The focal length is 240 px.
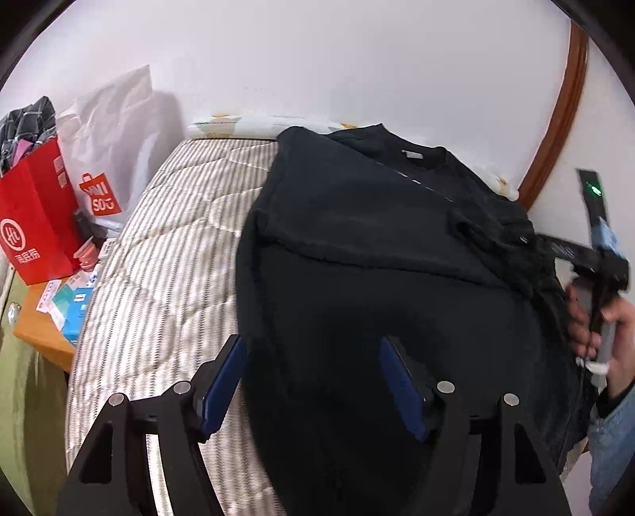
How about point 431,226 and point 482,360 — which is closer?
point 482,360

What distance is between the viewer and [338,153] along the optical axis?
32.5 cm

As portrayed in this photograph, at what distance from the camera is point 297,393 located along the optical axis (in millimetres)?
137

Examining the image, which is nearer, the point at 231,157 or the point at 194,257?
the point at 194,257

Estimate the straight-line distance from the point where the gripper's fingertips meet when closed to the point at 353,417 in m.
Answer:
0.06

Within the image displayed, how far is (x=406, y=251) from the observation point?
0.771 ft

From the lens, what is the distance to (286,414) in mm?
127

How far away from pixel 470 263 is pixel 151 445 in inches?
13.74

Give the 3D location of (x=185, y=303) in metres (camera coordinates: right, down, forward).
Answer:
(-0.101, 0.022, 0.174)

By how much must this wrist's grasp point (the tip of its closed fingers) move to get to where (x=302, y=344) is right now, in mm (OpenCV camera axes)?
(-8, 11, 28)

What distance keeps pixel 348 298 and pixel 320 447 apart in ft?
0.36

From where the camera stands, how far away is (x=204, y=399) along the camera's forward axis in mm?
68

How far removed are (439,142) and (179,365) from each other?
2.117 ft

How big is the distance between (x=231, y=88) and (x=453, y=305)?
1.624 ft

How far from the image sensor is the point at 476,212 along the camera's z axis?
35.6 cm

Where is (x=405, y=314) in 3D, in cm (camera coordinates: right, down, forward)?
(7.4, 3.1, 18.7)

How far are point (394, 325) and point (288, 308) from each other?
3.20 inches

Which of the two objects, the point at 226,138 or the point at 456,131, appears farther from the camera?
the point at 456,131

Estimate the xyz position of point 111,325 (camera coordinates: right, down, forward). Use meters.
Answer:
(-0.162, 0.040, 0.144)

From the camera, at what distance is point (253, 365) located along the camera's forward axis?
0.14 m

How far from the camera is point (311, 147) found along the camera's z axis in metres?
0.32

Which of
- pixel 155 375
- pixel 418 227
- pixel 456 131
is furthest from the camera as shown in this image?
pixel 456 131

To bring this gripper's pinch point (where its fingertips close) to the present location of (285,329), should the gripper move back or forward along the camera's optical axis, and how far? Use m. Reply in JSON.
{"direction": "forward", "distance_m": 0.033}

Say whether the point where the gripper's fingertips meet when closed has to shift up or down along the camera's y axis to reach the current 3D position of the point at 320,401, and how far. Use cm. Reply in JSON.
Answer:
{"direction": "down", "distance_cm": 4.2}

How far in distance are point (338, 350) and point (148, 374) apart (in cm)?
13.5

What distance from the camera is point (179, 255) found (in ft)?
0.66

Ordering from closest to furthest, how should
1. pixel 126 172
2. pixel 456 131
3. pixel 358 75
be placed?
1. pixel 126 172
2. pixel 358 75
3. pixel 456 131
